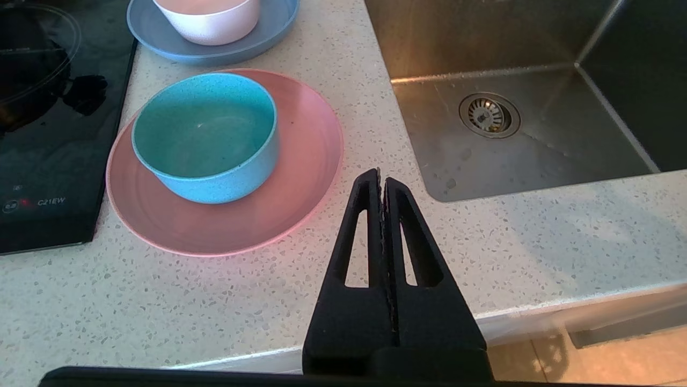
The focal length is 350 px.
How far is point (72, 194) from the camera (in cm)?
28.5
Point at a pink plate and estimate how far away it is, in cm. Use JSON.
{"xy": [316, 161], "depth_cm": 29.1}
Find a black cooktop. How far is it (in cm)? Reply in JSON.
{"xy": [49, 134], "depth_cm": 31.8}
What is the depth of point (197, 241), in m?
0.251
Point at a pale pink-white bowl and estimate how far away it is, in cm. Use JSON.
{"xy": [209, 24], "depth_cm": 35.8}
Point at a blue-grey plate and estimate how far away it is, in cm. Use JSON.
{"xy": [161, 42], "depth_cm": 35.6}
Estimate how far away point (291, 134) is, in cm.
30.8
